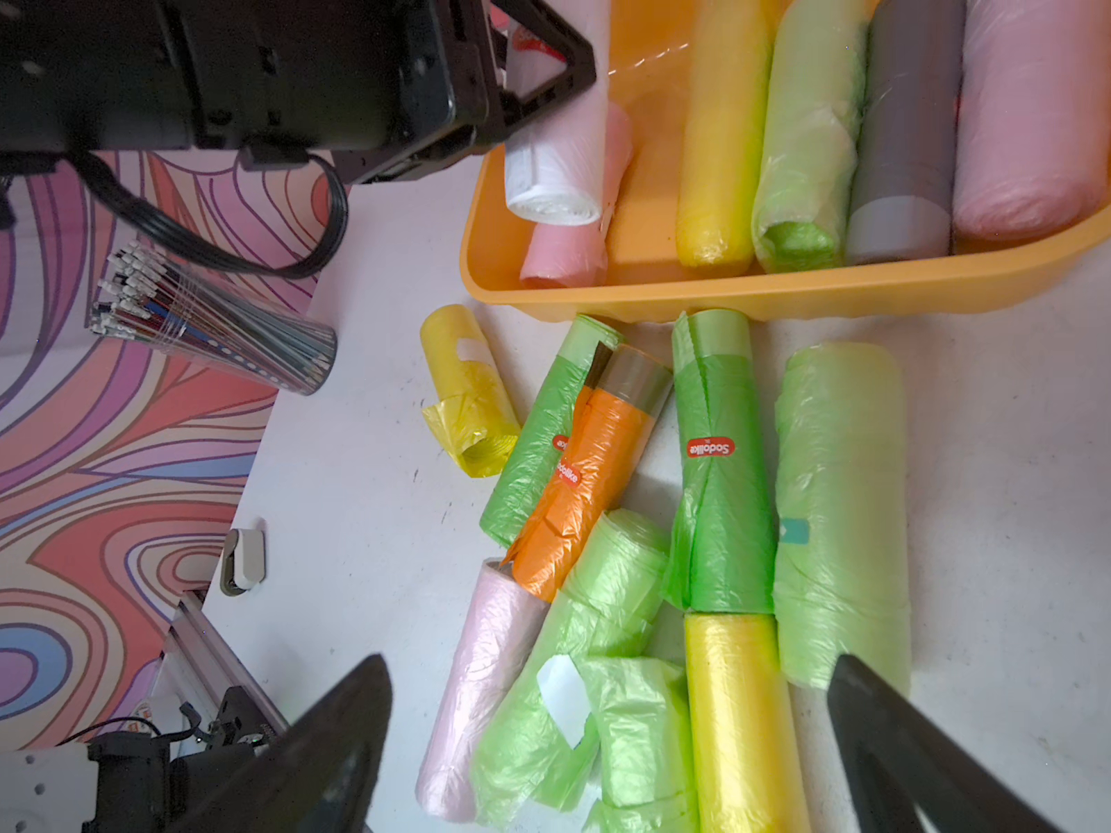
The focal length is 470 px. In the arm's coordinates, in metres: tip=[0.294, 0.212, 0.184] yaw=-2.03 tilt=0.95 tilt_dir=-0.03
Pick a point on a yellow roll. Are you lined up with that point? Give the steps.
Yellow roll: pixel (748, 770)
Where the gripper would land if lowered straight down: (768, 645)
Error right in the image ≈ -0.013 m
Error up in the image ≈ -0.046 m
Image right, in the arm's axes = (cos(yaw), sin(yaw)) = (cos(-2.03), sin(-2.03)) = (-0.443, -0.896)
Image up, in the arm's axes = (-sin(yaw), cos(yaw)) = (0.896, -0.443)
Move = error right · image right + error up · image up = -0.013 · (-0.443, -0.896) + (-0.046) · (0.896, -0.443) = (-0.035, 0.032) m
New position = tip + move = (0.294, 0.212) + (-0.035, 0.032) = (0.259, 0.244) m
Length of the move = √((-0.035)² + 0.032²) = 0.047 m
Lined up (within 0.02 m)? 0.047 ≥ 0.02, so no
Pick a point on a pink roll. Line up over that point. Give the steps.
Pink roll: pixel (1040, 47)
Where the gripper would land if lowered straight down: (768, 645)
Error right in the image ≈ 0.145 m
Error up in the image ≈ 0.221 m
Image right, in the arm's axes = (cos(yaw), sin(yaw)) = (cos(-2.03), sin(-2.03)) = (-0.443, -0.896)
Image up, in the arm's axes = (-sin(yaw), cos(yaw)) = (0.896, -0.443)
Move = error right · image right + error up · image up = 0.145 · (-0.443, -0.896) + 0.221 · (0.896, -0.443) = (0.134, -0.228) m
New position = tip + move = (0.294, 0.212) + (0.134, -0.228) = (0.428, -0.016) m
Length of the move = √(0.134² + (-0.228)²) = 0.264 m
Lined up already (within 0.02 m)? 0.264 ≥ 0.02, so no
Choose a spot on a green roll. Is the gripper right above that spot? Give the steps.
Green roll: pixel (841, 570)
Where the gripper would land if lowered straight down: (768, 645)
Error right in the image ≈ 0.035 m
Error up in the image ≈ 0.028 m
Image right, in the arm's axes = (cos(yaw), sin(yaw)) = (cos(-2.03), sin(-2.03)) = (-0.443, -0.896)
Image up, in the arm's axes = (-sin(yaw), cos(yaw)) = (0.896, -0.443)
Move = error right · image right + error up · image up = 0.035 · (-0.443, -0.896) + 0.028 · (0.896, -0.443) = (0.010, -0.044) m
New position = tip + move = (0.294, 0.212) + (0.010, -0.044) = (0.304, 0.168) m
Length of the move = √(0.010² + (-0.044)²) = 0.045 m
Lined up (within 0.02 m)? 0.045 ≥ 0.02, so no
